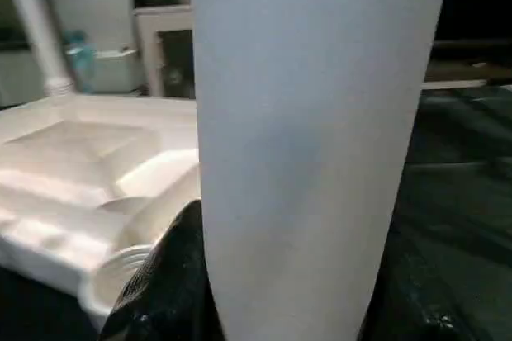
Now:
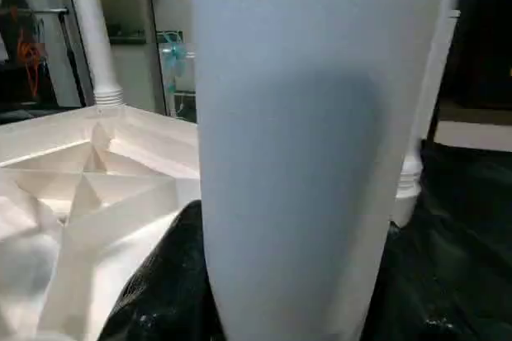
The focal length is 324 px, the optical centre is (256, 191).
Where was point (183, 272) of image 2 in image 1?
on the gripper
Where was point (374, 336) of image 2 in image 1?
on the gripper
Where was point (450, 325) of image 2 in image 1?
on the gripper
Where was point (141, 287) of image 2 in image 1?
on the gripper
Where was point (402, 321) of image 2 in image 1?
on the gripper
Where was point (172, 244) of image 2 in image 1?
on the gripper
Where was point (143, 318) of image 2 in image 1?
on the gripper
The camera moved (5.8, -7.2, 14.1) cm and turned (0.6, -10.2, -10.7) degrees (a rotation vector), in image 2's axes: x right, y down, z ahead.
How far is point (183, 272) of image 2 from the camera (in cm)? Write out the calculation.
In image 1: it moves with the camera, so can't triangulate
Depth by eye ≈ 6.1 cm
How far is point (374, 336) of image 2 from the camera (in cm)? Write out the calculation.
In image 1: it moves with the camera, so can't triangulate
Depth by eye ≈ 7.0 cm
